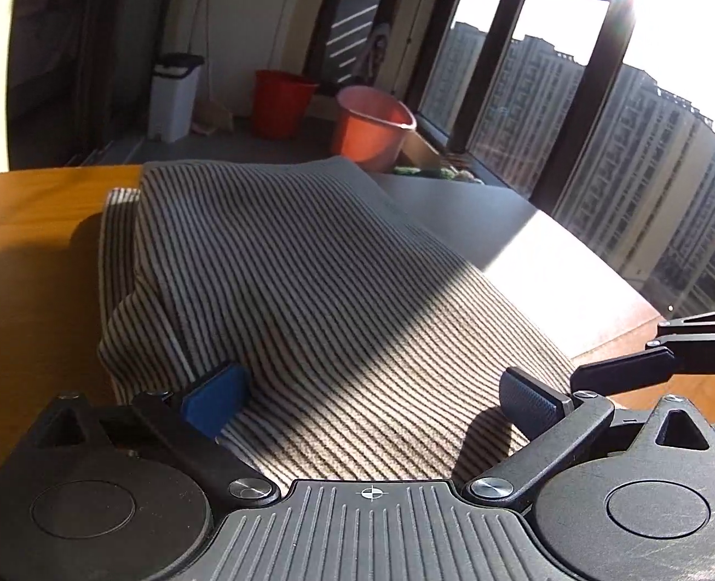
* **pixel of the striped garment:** x=313, y=292
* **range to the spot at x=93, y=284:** 181 mm.
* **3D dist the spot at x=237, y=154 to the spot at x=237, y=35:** 743 mm.
